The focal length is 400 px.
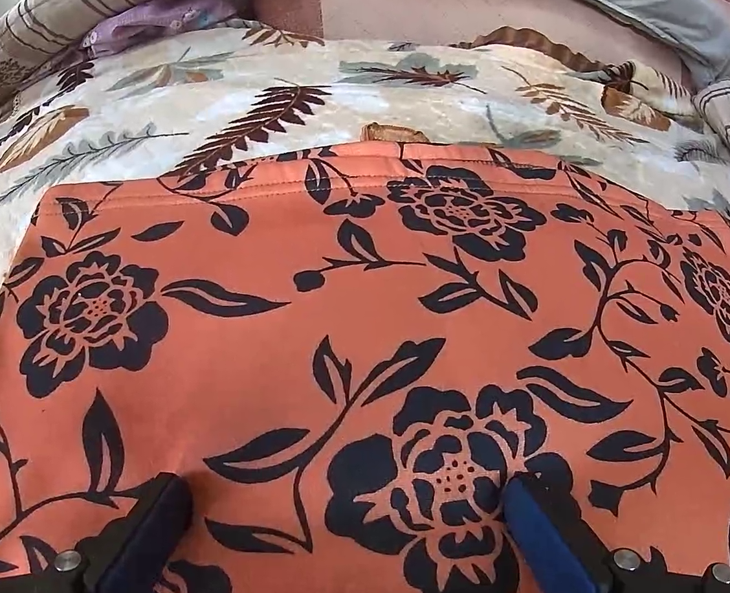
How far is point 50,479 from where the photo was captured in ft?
0.283

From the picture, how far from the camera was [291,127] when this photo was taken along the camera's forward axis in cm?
28.4

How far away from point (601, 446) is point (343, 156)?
0.182 meters

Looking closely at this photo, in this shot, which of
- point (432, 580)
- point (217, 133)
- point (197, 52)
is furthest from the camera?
point (197, 52)

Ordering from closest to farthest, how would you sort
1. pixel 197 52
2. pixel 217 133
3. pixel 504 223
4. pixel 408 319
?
pixel 408 319
pixel 504 223
pixel 217 133
pixel 197 52

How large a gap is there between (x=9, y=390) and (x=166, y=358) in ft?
0.229

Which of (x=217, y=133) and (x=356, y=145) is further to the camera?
(x=217, y=133)

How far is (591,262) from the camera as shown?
168 mm

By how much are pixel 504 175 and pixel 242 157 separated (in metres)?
0.170

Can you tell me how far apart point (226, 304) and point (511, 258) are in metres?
0.117

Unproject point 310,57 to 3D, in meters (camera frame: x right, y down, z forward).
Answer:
(-0.059, -0.286, 0.407)

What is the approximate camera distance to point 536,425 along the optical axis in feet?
0.363

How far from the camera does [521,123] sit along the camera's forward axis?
31.9 centimetres

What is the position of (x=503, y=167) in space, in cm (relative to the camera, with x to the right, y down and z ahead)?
(8.1, -7.8, 21.6)

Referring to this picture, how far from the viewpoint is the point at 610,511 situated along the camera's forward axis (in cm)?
8.8

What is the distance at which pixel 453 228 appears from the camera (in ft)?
0.574

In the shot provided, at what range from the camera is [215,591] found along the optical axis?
0.073 m

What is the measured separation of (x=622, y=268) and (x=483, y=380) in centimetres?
11.1

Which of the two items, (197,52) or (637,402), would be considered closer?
(637,402)

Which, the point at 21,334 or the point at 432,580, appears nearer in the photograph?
the point at 432,580

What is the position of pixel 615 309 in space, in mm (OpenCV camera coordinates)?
(110, 1, 150)

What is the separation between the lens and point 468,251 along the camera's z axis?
16.5 centimetres

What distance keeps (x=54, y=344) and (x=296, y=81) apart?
332mm
